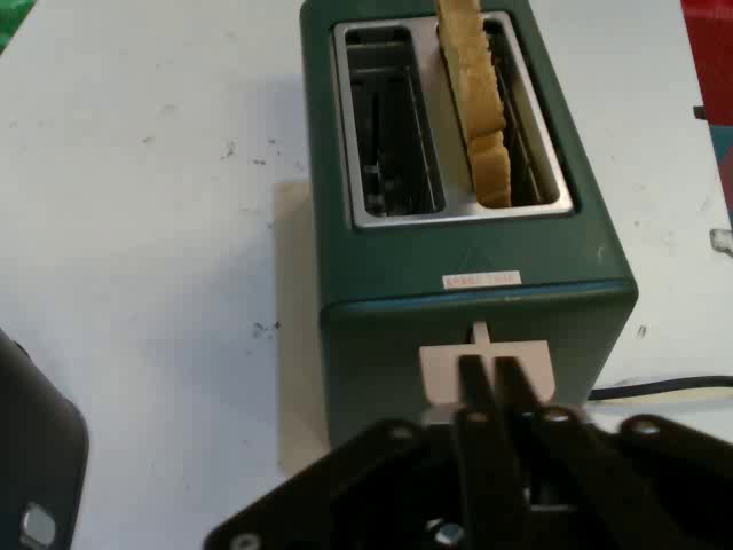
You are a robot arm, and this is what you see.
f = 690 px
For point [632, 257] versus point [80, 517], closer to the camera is point [80, 517].
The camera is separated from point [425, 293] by 10.5 in.
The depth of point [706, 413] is 15.8 in.
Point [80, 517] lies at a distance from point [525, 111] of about 12.3 in.
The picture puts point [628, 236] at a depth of 18.9 in.
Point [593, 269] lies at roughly 10.8 in from the camera.
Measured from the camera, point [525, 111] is 13.0 in away.
